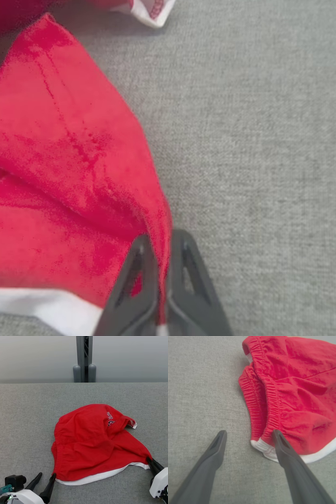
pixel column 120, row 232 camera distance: 10.9 cm.
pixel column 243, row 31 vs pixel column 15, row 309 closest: Pixel column 15, row 309.
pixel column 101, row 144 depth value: 11.3 cm.
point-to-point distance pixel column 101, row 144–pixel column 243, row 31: 8.2 cm.
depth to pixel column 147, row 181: 10.3 cm.
